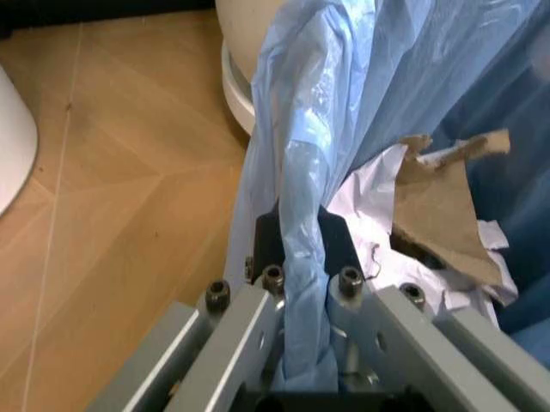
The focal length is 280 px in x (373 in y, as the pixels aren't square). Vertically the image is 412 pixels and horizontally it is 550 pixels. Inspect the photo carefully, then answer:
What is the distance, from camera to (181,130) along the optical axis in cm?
62.2

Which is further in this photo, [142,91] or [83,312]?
[142,91]

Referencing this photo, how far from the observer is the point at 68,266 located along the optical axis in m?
0.470

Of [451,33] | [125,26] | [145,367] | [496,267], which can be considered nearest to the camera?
[145,367]

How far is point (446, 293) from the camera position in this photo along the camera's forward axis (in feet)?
0.619

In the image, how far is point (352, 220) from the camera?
19.7 cm

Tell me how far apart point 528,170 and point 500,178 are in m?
0.015

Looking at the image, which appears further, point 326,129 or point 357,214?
point 357,214

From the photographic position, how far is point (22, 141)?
1.727 feet

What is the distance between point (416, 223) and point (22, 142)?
671 mm

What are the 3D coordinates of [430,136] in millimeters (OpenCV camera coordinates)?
(114, -39, 200)

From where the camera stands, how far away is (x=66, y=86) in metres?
0.657

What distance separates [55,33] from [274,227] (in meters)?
0.921

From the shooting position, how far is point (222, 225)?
530 mm

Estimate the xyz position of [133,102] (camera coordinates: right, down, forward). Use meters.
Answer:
(-0.325, -0.185, 0.649)

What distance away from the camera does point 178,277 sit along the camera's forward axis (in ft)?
1.575

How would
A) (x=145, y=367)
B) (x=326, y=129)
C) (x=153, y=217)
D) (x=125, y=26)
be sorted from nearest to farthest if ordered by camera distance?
(x=145, y=367) < (x=326, y=129) < (x=153, y=217) < (x=125, y=26)

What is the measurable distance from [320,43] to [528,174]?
17.0 cm

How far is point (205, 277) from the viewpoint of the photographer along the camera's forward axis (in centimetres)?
48.5

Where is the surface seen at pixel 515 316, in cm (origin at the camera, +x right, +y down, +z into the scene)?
(15.6, 5.2, 17.8)

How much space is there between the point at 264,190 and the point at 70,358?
439 mm

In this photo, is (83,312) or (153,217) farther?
(153,217)
